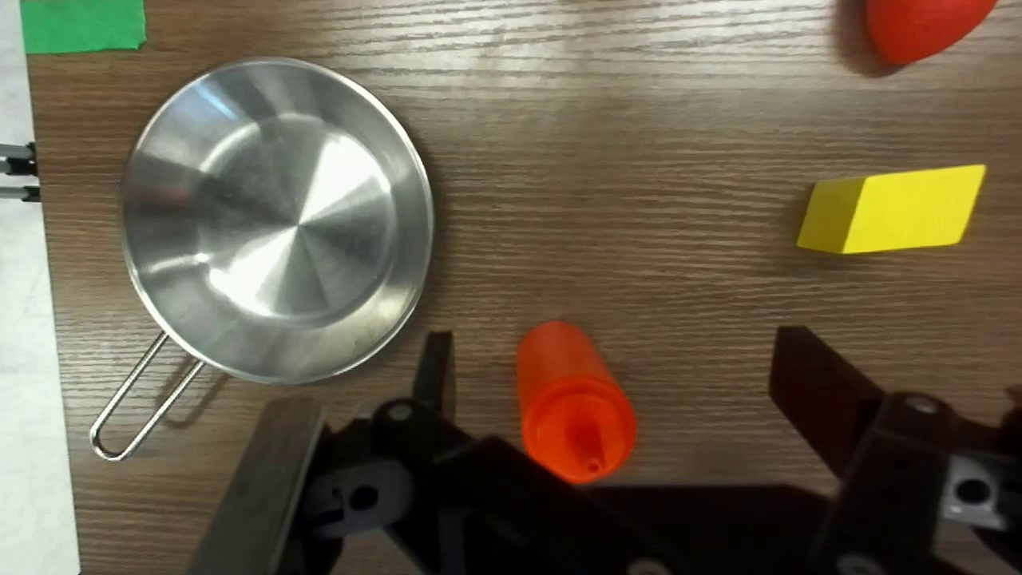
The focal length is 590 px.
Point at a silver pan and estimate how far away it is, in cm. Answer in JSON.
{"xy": [287, 223], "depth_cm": 27.5}
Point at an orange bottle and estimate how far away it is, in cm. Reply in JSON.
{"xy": [571, 392], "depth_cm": 19.3}
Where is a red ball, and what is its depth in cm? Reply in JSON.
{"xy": [921, 28], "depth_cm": 22.7}
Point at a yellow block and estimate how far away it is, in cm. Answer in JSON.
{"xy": [901, 212], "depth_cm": 22.5}
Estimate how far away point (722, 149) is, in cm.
26.1
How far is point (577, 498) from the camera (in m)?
0.09
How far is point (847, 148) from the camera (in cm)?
25.7
